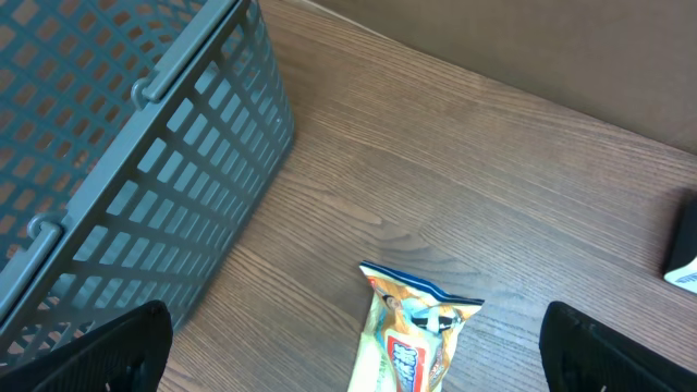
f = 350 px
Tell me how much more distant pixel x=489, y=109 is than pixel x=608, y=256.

Looks like 3.2 inches.

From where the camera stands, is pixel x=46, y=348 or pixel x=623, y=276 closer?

Pixel x=46, y=348 is the nearer one.

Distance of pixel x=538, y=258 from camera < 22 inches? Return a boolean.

true

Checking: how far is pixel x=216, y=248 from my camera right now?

The depth is 16.2 inches.

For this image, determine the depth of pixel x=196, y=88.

Maybe 10.7 inches.

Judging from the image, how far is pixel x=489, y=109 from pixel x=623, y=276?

Close to 10.2 inches.

